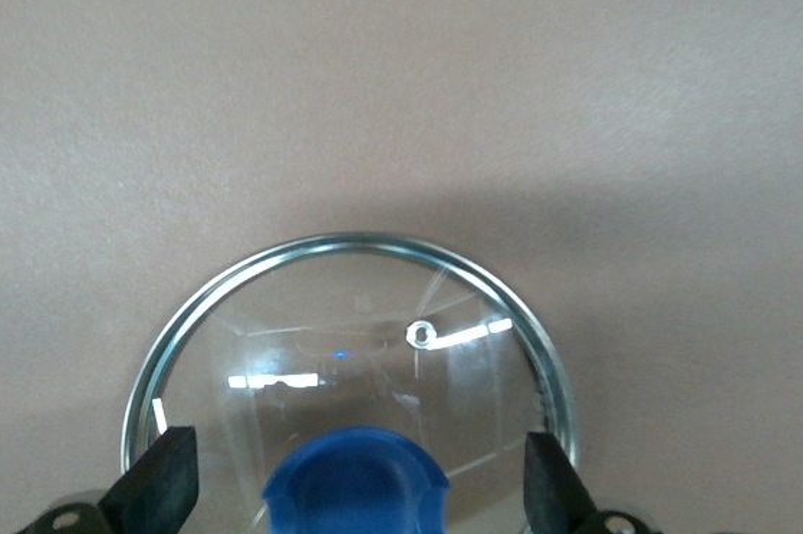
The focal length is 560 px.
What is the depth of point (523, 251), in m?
0.219
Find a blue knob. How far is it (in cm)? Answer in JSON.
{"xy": [356, 514], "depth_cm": 17.0}
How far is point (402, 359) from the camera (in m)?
0.216
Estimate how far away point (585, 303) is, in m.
0.223
